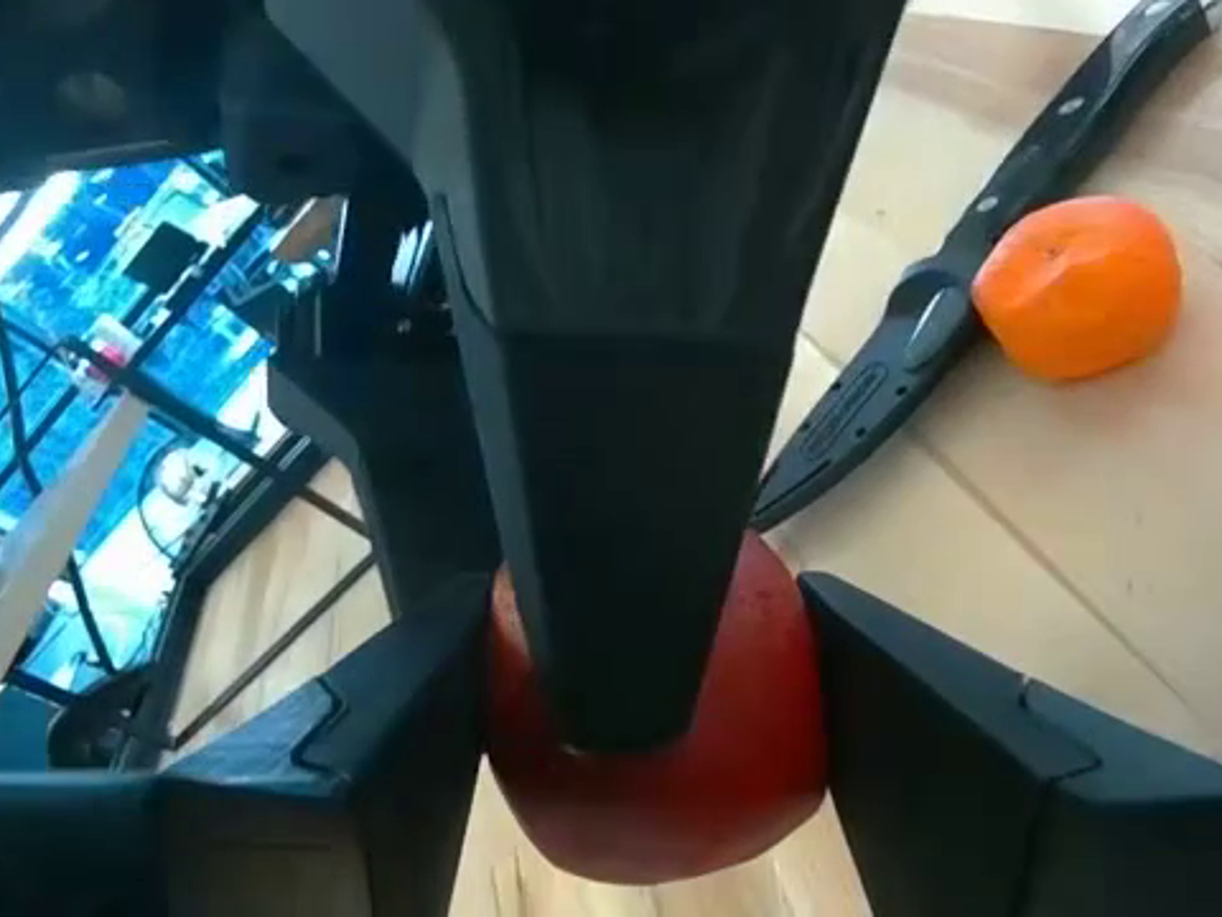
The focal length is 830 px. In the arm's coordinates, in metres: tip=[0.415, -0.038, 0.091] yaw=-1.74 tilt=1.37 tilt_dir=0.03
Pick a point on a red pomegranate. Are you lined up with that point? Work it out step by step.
Red pomegranate: at (640, 818)
Going straight down, the gripper lands at: (1008, 874)
Offset right in the picture: about -0.003 m
Offset up in the picture: about -0.030 m, after correcting for the viewing angle (in raw pixels, the point is above the landing spot)
Picture right, in the arm's axes = (cos(yaw), sin(yaw)) = (cos(-1.74), sin(-1.74)) = (-0.168, -0.986)
Picture up, in the arm's axes = (-sin(yaw), cos(yaw)) = (0.986, -0.168)
Move = offset right * picture right + offset up * picture up = -0.003 * (-0.168, -0.986) + (-0.030) * (0.986, -0.168) = (-0.029, 0.008) m
Target = tip + move = (0.415, -0.038) + (-0.029, 0.008) = (0.386, -0.030) m
Distance to move = sqrt((-0.029)^2 + 0.008^2) = 0.030 m
Lined up (within 0.02 m)? 0.030 >= 0.02, so no
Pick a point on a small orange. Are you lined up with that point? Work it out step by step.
Small orange: at (1075, 289)
Going straight down, the gripper lands at: (1008, 874)
Offset right in the picture: about 0.073 m
Offset up in the picture: about 0.094 m
Picture right, in the arm's axes = (cos(yaw), sin(yaw)) = (cos(-1.74), sin(-1.74)) = (-0.168, -0.986)
Picture up, in the arm's axes = (-sin(yaw), cos(yaw)) = (0.986, -0.168)
Move = offset right * picture right + offset up * picture up = 0.073 * (-0.168, -0.986) + 0.094 * (0.986, -0.168) = (0.080, -0.088) m
Target = tip + move = (0.415, -0.038) + (0.080, -0.088) = (0.495, -0.126) m
Distance to move = sqrt(0.080^2 + (-0.088)^2) = 0.119 m
Lined up (within 0.02 m)? 0.119 >= 0.02, so no
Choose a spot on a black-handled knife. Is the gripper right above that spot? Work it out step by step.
Black-handled knife: at (927, 329)
Going straight down, the gripper lands at: (1008, 874)
Offset right in the picture: about 0.044 m, after correcting for the viewing angle (in raw pixels, the point is left of the landing spot)
Offset up in the picture: about 0.127 m
Picture right, in the arm's axes = (cos(yaw), sin(yaw)) = (cos(-1.74), sin(-1.74)) = (-0.168, -0.986)
Picture up, in the arm's axes = (-sin(yaw), cos(yaw)) = (0.986, -0.168)
Move = offset right * picture right + offset up * picture up = 0.044 * (-0.168, -0.986) + 0.127 * (0.986, -0.168) = (0.118, -0.065) m
Target = tip + move = (0.415, -0.038) + (0.118, -0.065) = (0.533, -0.103) m
Distance to move = sqrt(0.118^2 + (-0.065)^2) = 0.135 m
Lined up (within 0.02 m)? 0.135 >= 0.02, so no
